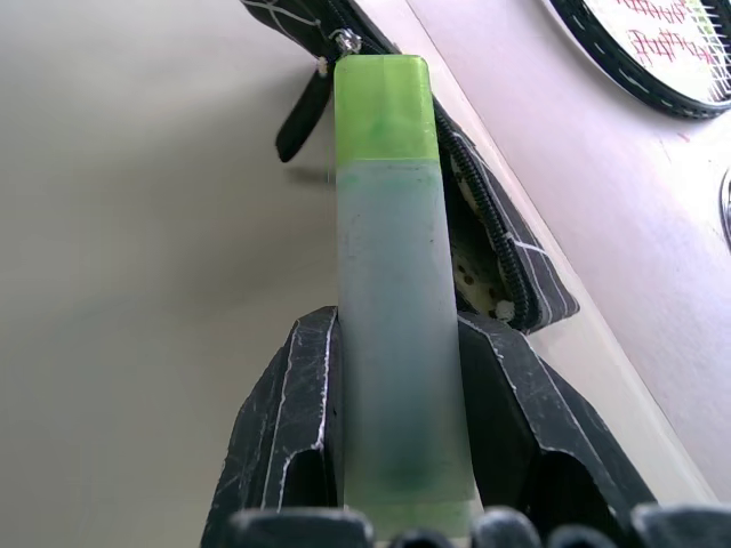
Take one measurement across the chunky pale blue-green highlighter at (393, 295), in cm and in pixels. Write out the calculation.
True span ≈ 2.2 cm
Edges: (340, 297), (454, 294)
Span in the image = sqrt((454 - 340)^2 + (297 - 294)^2) = 114 px
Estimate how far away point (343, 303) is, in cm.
8.7
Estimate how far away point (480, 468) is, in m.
0.073
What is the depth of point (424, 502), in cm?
7.8
